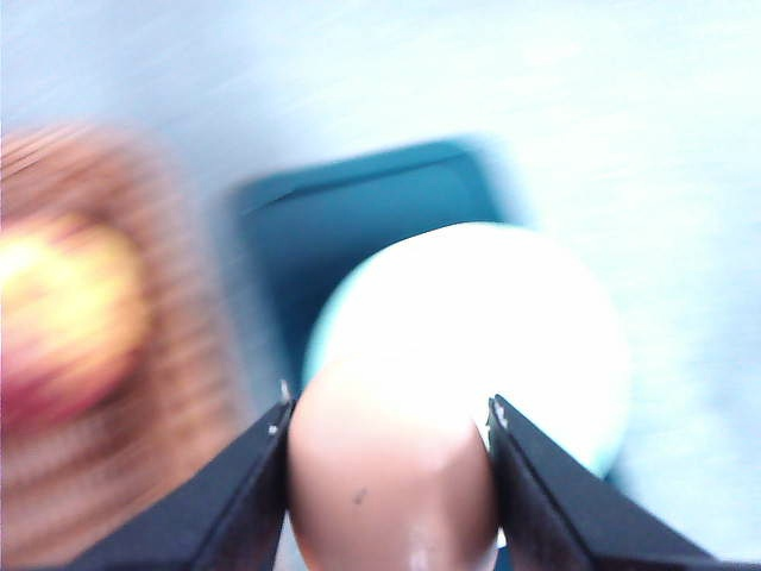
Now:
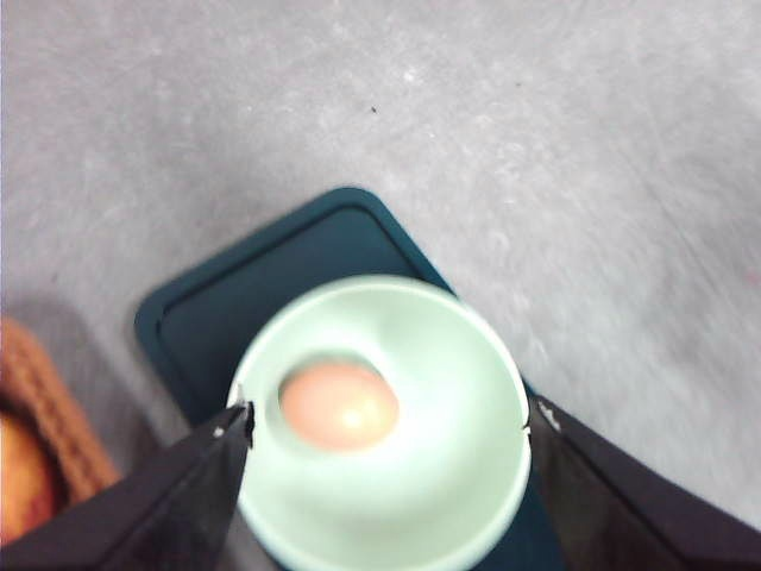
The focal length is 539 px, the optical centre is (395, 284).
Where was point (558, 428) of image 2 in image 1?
on the gripper
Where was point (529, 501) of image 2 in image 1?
hidden
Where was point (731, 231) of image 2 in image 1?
out of view
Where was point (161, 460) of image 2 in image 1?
on the gripper
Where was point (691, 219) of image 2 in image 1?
[744, 284]
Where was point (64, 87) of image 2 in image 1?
out of view
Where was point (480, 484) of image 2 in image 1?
hidden
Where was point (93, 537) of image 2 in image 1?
on the gripper
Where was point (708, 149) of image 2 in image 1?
out of view
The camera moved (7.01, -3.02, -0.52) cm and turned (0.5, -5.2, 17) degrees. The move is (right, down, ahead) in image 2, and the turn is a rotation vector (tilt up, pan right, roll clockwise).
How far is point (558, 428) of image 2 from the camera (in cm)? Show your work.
Match in image 1: it moves with the camera, so can't triangulate
Estimated depth ≈ 10.9 cm
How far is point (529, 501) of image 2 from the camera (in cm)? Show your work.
Match in image 1: hidden, so can't triangulate
Estimated depth ≈ 29.3 cm
